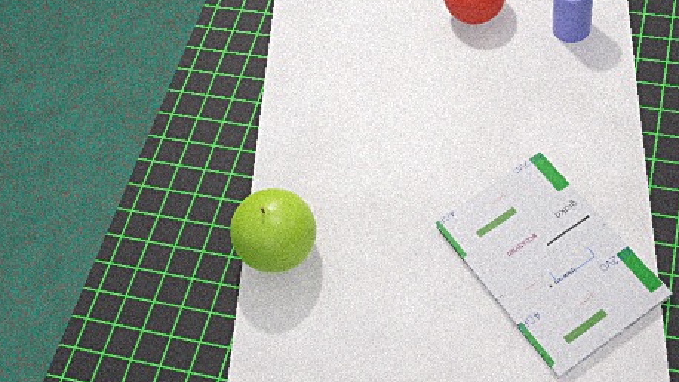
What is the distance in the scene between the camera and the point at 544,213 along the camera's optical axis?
895mm

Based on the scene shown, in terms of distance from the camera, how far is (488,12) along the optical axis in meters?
0.989

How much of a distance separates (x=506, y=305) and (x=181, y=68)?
0.456m

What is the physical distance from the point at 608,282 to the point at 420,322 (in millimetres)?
175

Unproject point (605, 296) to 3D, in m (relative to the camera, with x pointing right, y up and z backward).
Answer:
(0.240, -0.096, -0.845)

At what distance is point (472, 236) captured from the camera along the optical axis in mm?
897

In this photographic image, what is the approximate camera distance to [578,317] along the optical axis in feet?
2.759

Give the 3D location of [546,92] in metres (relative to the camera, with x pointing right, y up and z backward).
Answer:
(0.214, 0.102, -0.969)

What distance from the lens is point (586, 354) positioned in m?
0.824

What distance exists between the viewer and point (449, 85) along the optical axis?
994 mm

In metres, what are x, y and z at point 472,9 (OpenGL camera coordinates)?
(0.139, 0.190, -0.984)

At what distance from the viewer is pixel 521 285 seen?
865 mm

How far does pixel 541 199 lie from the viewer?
903mm

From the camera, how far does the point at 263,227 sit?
2.850 ft
